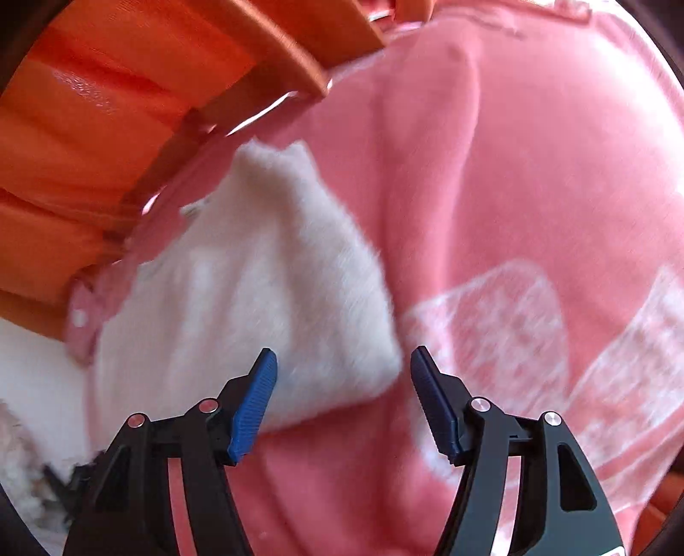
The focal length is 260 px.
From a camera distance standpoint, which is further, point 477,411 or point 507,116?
point 507,116

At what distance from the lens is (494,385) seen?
117 mm

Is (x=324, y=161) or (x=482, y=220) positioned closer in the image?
(x=482, y=220)

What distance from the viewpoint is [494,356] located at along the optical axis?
0.400 feet

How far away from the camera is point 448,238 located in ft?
0.499

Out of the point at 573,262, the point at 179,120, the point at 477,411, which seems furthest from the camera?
the point at 179,120

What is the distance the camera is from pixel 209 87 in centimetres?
26.0

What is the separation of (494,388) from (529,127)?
20.8cm

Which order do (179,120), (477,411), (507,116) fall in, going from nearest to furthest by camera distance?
1. (477,411)
2. (507,116)
3. (179,120)

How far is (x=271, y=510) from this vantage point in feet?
0.458

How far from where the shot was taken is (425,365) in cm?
10.2

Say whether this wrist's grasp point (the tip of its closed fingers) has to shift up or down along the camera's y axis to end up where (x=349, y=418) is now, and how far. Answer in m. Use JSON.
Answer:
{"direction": "down", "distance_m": 0.041}

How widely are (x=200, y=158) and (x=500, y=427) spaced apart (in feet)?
1.747

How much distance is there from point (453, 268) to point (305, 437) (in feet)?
0.460

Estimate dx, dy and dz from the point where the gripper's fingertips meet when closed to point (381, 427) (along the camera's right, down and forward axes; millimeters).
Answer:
(19, 42, 5)

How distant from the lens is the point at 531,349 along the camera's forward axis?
114mm

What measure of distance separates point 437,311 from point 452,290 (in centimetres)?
1.6

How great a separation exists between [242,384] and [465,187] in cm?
17.7

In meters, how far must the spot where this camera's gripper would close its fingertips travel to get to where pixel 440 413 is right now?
0.059

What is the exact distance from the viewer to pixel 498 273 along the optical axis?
0.444ft

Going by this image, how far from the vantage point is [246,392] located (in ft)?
0.283

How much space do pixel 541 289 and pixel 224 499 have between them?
16.7cm

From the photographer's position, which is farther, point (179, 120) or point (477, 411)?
point (179, 120)

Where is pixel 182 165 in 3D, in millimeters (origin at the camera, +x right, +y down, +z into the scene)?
(-312, -235, 394)

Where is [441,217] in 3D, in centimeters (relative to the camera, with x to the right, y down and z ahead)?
(6.0, -4.5, 15.5)

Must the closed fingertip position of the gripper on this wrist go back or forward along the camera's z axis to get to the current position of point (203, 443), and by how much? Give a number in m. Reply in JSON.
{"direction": "back", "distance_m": 0.071}

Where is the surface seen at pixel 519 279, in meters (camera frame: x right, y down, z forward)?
(0.099, -0.005, 0.128)
